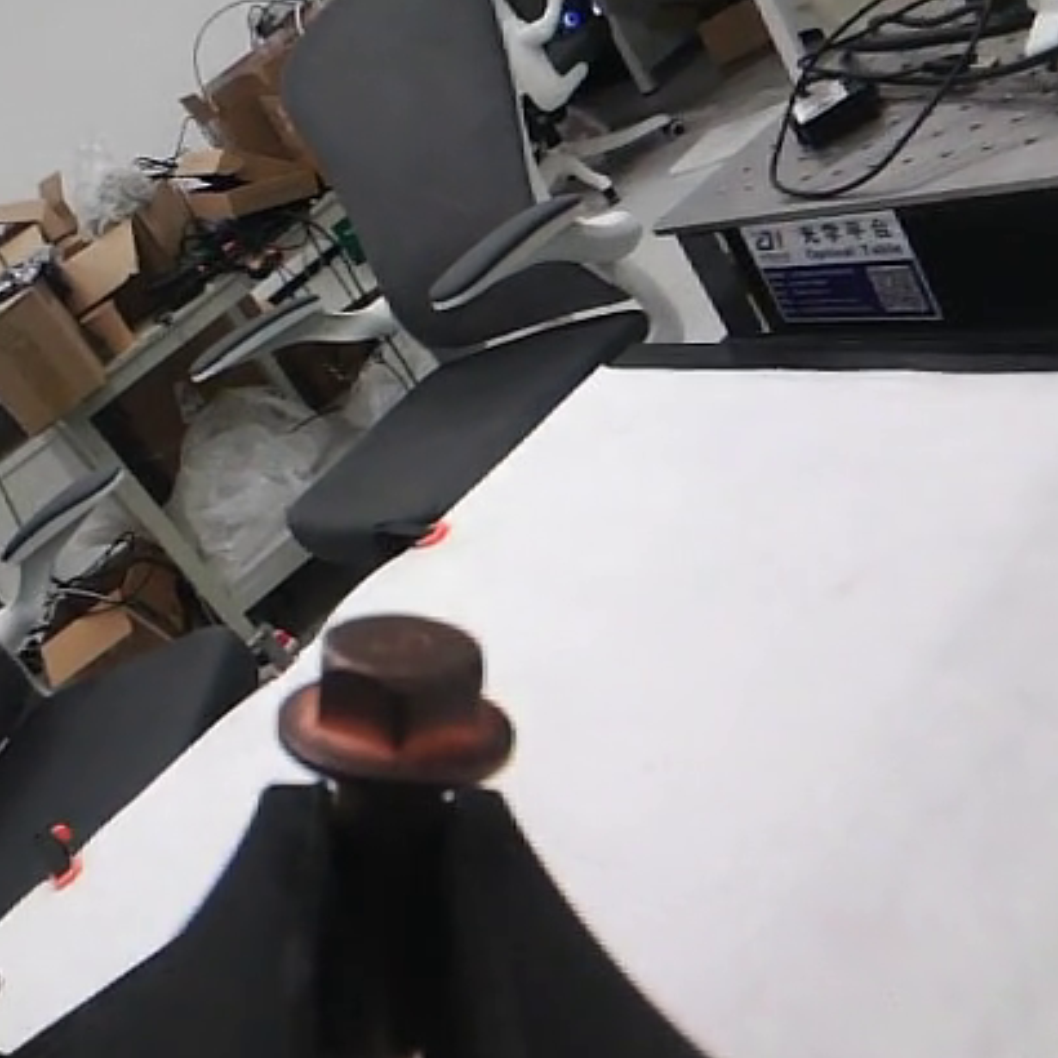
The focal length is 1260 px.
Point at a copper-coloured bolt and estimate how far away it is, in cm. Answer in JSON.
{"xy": [396, 710], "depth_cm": 9.7}
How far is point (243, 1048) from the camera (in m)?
0.075
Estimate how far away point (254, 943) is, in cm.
8.7
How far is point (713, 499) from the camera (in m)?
0.620
